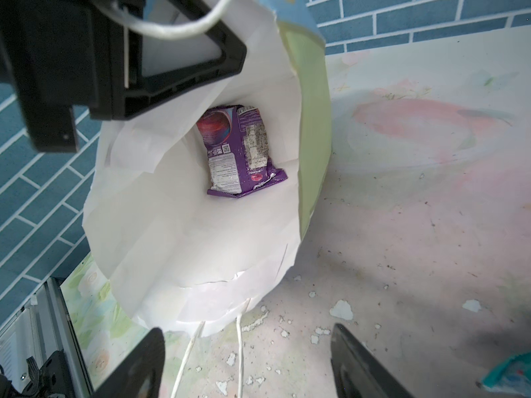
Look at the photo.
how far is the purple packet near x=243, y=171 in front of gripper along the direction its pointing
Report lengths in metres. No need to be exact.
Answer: 0.25 metres
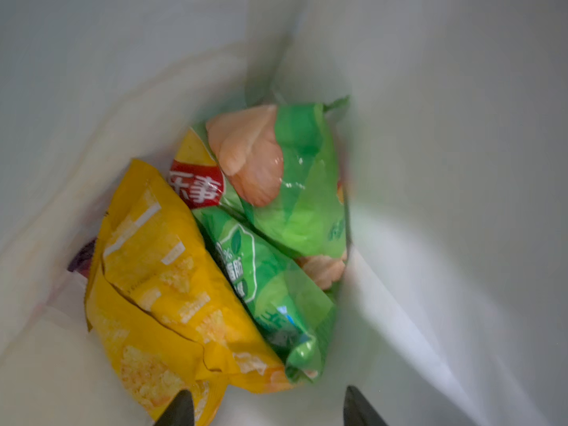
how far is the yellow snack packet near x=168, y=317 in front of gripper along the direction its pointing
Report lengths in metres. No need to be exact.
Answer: 0.07 metres
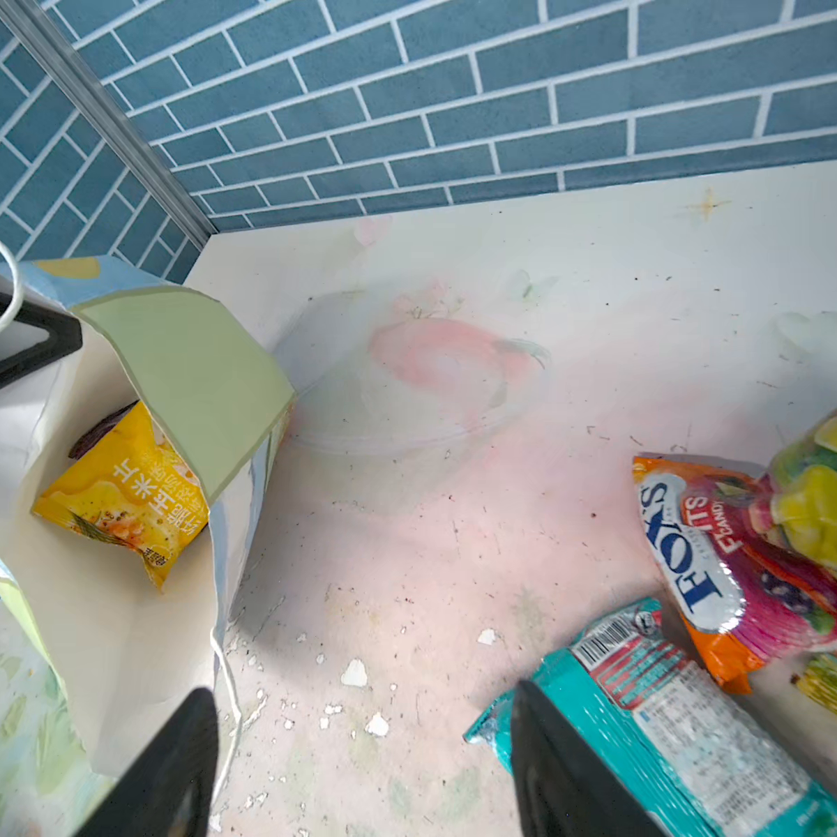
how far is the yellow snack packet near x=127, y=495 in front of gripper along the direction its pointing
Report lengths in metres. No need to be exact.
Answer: 0.25 metres
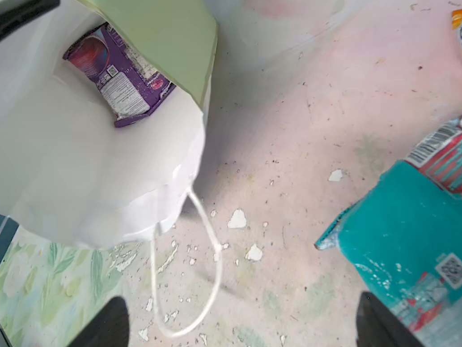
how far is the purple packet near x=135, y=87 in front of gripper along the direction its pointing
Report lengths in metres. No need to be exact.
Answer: 0.30 metres
